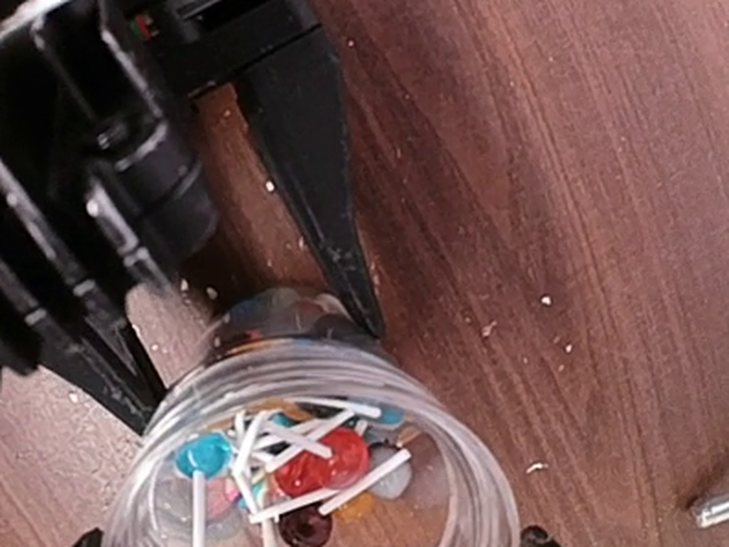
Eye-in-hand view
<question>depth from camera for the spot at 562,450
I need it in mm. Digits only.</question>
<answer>236</answer>
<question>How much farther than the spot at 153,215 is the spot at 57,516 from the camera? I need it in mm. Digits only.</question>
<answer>161</answer>
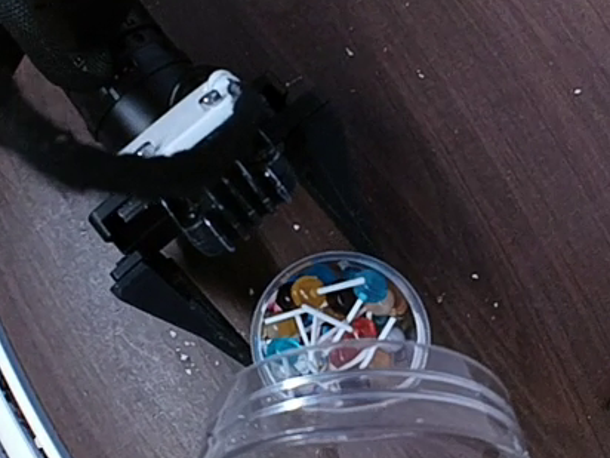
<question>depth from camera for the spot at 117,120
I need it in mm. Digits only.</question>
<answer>208</answer>
